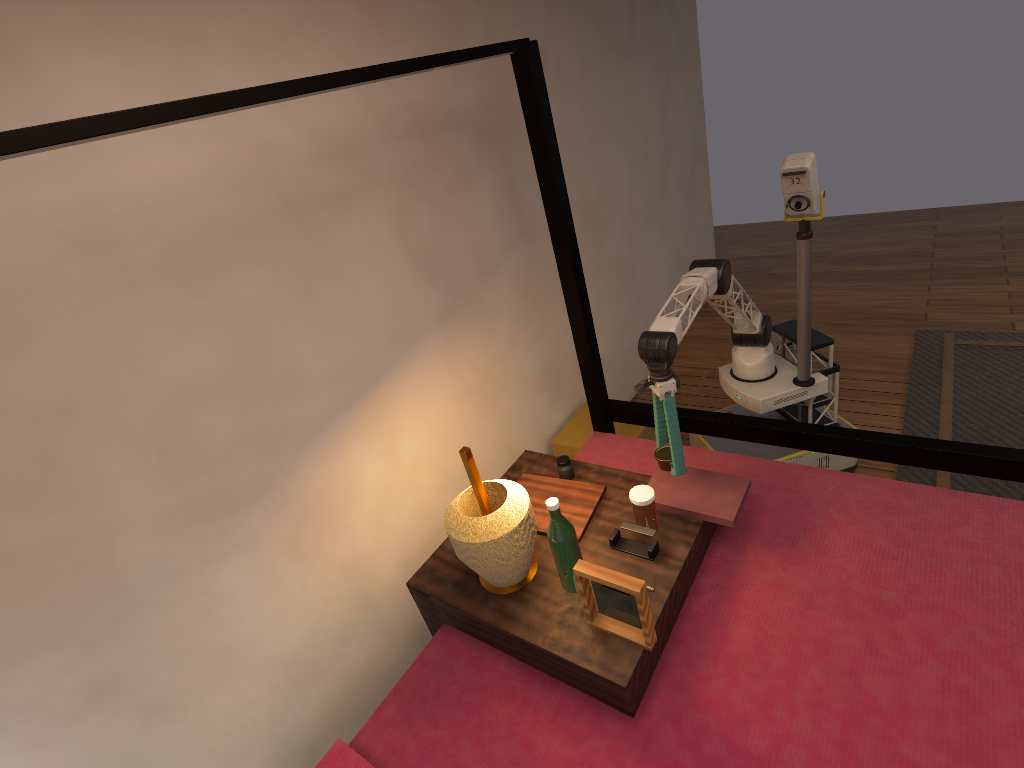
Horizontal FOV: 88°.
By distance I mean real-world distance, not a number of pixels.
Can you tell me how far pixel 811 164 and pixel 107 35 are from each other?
81.56 inches

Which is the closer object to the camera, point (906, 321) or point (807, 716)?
point (807, 716)

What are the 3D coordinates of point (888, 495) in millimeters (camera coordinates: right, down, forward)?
(1210, 358, 1713)

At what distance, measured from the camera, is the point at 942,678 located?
1235mm

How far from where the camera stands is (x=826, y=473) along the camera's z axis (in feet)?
6.100

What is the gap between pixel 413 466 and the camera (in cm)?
215.6

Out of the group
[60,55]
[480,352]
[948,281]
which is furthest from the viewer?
[948,281]

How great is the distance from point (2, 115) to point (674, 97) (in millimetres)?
3857

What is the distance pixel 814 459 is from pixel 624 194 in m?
1.924

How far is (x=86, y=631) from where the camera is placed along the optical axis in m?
1.326

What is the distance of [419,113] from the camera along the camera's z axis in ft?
6.596

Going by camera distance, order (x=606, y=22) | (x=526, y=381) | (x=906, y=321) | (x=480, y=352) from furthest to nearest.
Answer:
(x=906, y=321), (x=606, y=22), (x=526, y=381), (x=480, y=352)

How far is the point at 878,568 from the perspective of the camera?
150.8 centimetres

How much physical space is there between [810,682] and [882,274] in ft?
13.918

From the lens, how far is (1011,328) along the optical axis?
11.035 ft

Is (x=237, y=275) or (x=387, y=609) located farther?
(x=387, y=609)

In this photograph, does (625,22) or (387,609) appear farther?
(625,22)

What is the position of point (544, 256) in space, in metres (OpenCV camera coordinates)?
(0.168, -0.658, 2.750)

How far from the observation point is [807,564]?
5.167 feet

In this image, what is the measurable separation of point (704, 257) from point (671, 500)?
11.622ft

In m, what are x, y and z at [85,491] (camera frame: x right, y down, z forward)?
(-1.038, 0.262, 1.298)

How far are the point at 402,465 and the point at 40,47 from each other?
1.537 m

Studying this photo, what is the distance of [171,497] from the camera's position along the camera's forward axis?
1.452 metres
